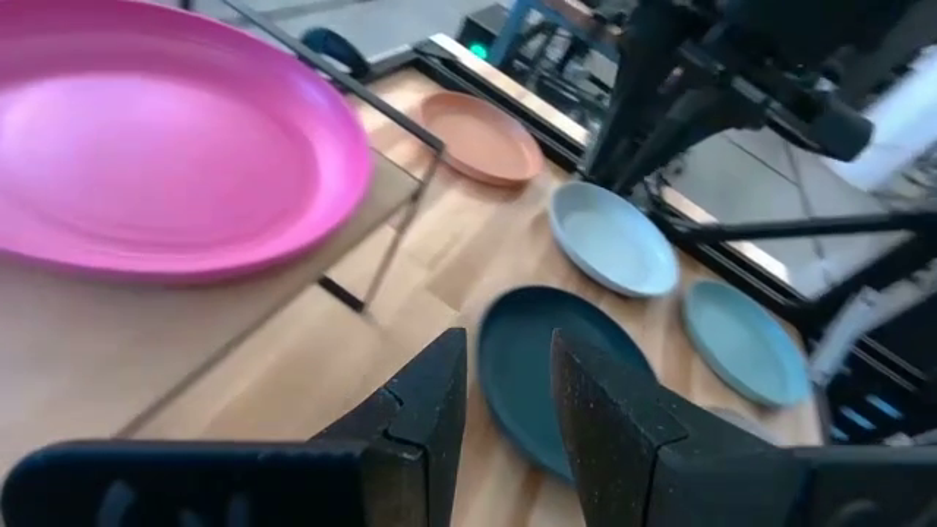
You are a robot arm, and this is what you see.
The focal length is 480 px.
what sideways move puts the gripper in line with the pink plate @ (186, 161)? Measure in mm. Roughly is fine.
154 millimetres to the left.

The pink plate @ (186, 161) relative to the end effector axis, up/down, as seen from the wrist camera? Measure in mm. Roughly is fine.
25 millimetres up.

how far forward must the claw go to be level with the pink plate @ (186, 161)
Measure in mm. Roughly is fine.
144 millimetres.

